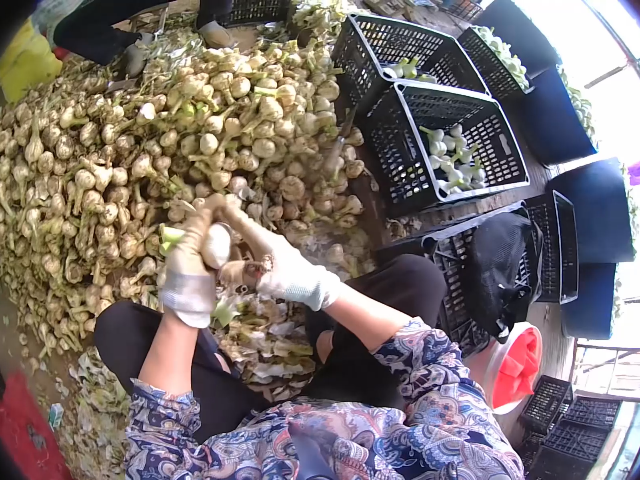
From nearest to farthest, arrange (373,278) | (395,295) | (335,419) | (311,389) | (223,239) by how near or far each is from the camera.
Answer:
(335,419) < (223,239) < (395,295) < (373,278) < (311,389)

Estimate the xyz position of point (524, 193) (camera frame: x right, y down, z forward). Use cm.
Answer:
(93.0, -22.3, 83.0)

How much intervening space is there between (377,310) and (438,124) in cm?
66.5

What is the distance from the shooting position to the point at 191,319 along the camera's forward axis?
0.253m

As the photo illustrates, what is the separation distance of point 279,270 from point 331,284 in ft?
0.207

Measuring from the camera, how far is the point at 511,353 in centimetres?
38.9

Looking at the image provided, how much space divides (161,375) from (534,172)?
1.551 metres

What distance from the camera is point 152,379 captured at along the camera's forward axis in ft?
0.699

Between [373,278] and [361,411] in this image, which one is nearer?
[361,411]

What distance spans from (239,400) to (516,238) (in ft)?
2.159

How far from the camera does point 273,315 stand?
24.27 inches

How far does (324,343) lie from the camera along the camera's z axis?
1.882ft

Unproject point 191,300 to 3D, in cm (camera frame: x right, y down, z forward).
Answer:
(-14.7, 6.7, 24.8)

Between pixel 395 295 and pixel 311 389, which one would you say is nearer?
pixel 395 295

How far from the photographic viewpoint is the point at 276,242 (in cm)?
28.9

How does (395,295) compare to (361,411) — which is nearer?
(361,411)

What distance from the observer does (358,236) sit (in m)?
0.717

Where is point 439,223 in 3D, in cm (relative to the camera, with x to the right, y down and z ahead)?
(36.1, -5.3, 69.0)

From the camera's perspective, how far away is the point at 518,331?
17.06 inches

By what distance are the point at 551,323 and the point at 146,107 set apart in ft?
5.969

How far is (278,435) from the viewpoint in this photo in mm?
183

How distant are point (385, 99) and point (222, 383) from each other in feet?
2.336

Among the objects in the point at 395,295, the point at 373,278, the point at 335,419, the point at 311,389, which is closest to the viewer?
the point at 335,419
